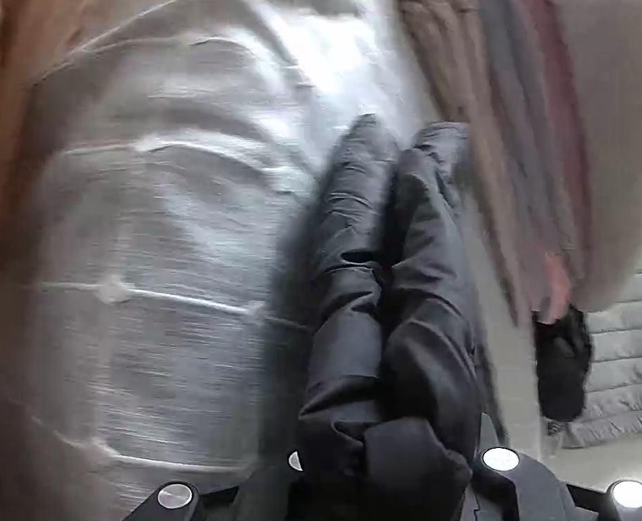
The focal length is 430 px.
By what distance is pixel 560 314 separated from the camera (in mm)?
921

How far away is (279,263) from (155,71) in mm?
108

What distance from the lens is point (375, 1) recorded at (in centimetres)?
43.1

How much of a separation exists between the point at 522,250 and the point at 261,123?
0.767 metres

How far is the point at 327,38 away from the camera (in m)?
0.264

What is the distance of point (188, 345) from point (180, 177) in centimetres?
6.6

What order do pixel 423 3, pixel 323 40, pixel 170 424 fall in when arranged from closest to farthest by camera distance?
pixel 170 424
pixel 323 40
pixel 423 3

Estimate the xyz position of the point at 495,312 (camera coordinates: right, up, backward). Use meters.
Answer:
(0.338, -0.101, -0.783)

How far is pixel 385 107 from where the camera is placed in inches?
15.57

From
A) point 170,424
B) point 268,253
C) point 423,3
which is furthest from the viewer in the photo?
point 423,3

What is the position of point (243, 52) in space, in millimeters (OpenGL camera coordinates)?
(-40, 100, -188)

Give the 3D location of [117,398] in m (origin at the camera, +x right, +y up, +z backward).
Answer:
(-0.076, -0.049, -0.140)

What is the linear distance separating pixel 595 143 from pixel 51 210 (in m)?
0.766

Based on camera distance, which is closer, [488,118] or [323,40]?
[323,40]

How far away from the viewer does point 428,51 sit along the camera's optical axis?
0.569m

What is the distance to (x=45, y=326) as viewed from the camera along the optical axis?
0.507 ft

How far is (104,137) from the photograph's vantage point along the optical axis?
0.168 metres

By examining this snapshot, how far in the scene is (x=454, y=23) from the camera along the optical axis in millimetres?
537

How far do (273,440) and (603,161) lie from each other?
0.738 metres

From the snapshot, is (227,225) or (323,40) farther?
(323,40)

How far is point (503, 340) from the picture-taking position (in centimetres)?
81.4

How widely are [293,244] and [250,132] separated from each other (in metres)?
0.056
